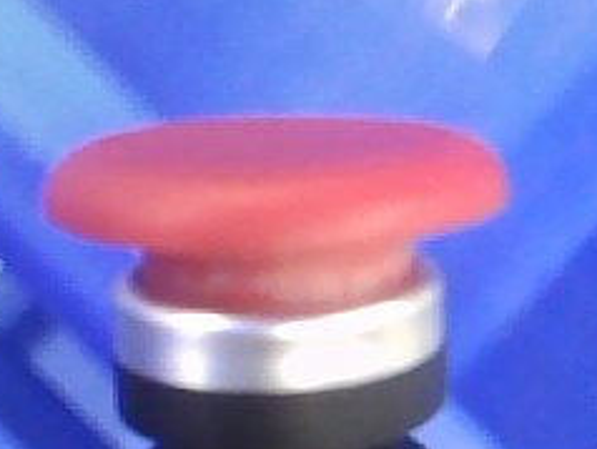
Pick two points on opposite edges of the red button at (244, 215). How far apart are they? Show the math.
Real size ≈ 3.7 cm
Edges: (48, 215), (492, 215)
Size in the image = 492 − 48 = 444 px
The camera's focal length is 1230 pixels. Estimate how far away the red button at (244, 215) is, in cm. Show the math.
Depth = focal length × real size ÷ size in the image = 1230 × 3.7 ÷ 444 = 10.2 cm
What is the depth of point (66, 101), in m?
0.180
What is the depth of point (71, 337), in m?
0.212
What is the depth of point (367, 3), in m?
0.382
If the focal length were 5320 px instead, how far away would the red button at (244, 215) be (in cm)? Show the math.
Depth = focal length × real size ÷ size in the image = 5320 × 3.7 ÷ 444 = 44.3 cm
